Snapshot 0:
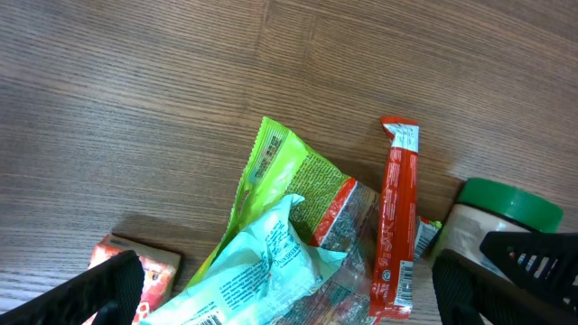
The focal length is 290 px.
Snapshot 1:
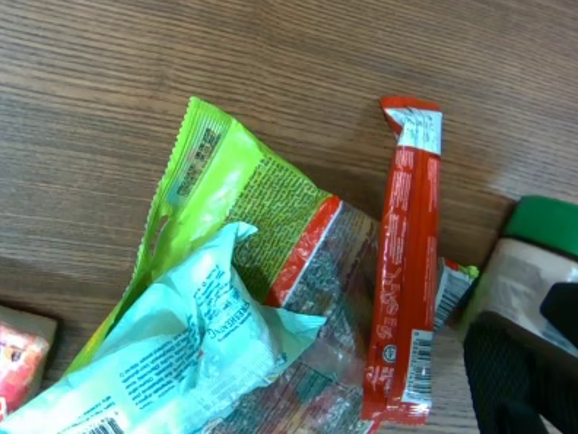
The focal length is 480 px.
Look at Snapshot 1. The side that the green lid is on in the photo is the right.
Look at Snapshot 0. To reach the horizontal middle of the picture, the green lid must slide left.
